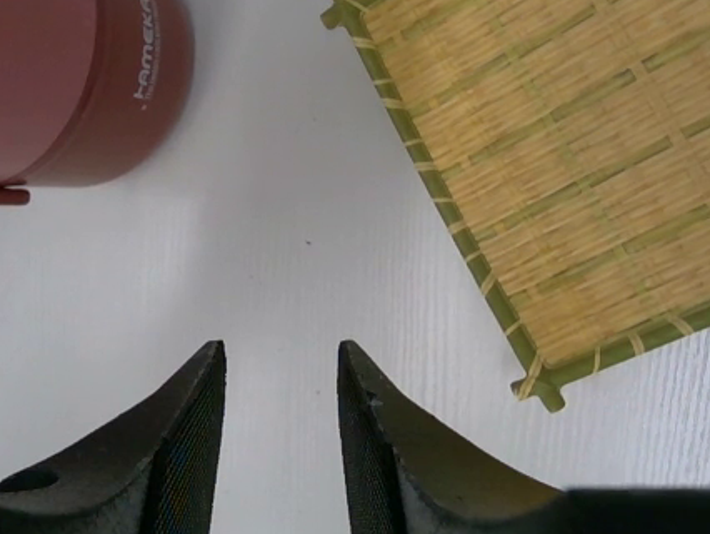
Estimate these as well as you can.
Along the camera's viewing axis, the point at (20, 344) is 41.3 centimeters out.
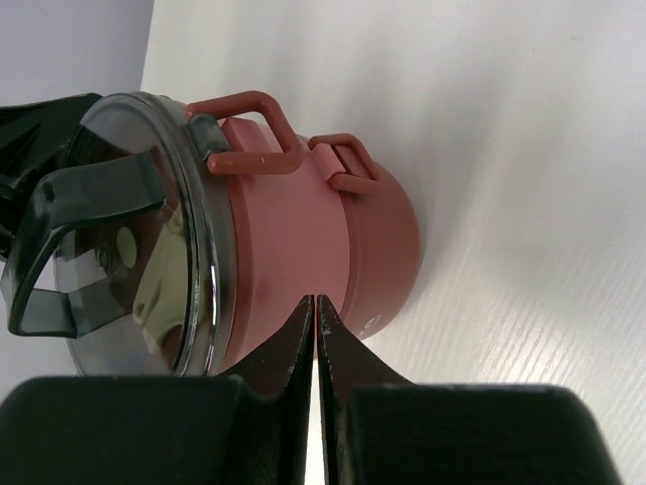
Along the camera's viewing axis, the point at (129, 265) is 18.7 centimeters out.
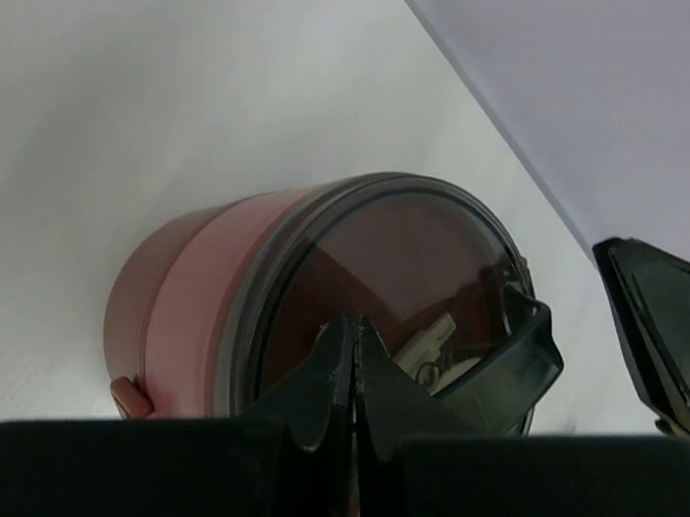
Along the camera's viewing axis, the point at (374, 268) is 18.0 centimeters out.
